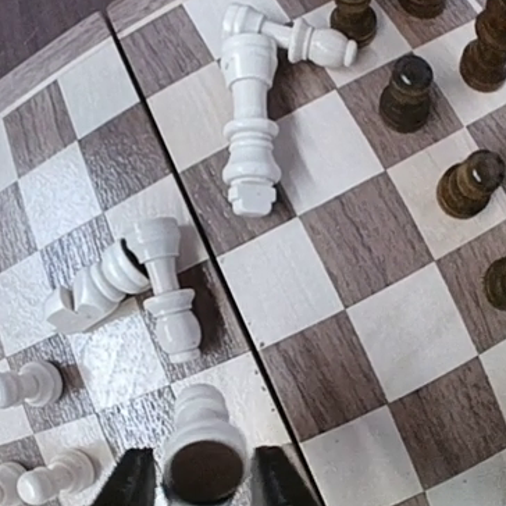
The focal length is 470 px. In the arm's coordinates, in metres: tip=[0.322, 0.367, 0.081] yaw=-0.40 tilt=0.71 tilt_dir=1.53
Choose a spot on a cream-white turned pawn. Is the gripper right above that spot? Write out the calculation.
Cream-white turned pawn: at (36, 387)
Going straight down, the gripper lands at: (203, 470)
Error right in the image ≈ -0.066 m
Error up in the image ≈ 0.012 m
Image right, in the arm's axes = (cos(yaw), sin(yaw)) = (cos(-0.40), sin(-0.40)) = (0.921, -0.389)
Image up, in the arm's axes = (-sin(yaw), cos(yaw)) = (0.389, 0.921)
Move = error right × image right + error up × image up = -0.066 × (0.921, -0.389) + 0.012 × (0.389, 0.921) = (-0.056, 0.037) m
New position = tip + move = (0.322, 0.367) + (-0.056, 0.037) = (0.266, 0.404) m
Distance to move = √((-0.056)² + 0.037²) = 0.067 m
Lined up (within 0.02 m)? 0.067 ≥ 0.02, so no
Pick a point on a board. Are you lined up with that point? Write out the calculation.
Board: at (338, 303)
Going straight down, the gripper lands at: (203, 470)
Error right in the image ≈ 0.028 m
Error up in the image ≈ 0.038 m
Image right, in the arm's axes = (cos(yaw), sin(yaw)) = (cos(-0.40), sin(-0.40)) = (0.921, -0.389)
Image up, in the arm's axes = (-sin(yaw), cos(yaw)) = (0.389, 0.921)
Move = error right × image right + error up × image up = 0.028 × (0.921, -0.389) + 0.038 × (0.389, 0.921) = (0.041, 0.024) m
New position = tip + move = (0.322, 0.367) + (0.041, 0.024) = (0.363, 0.391) m
Distance to move = √(0.041² + 0.024²) = 0.048 m
Lined up (within 0.02 m)? 0.048 ≥ 0.02, so no
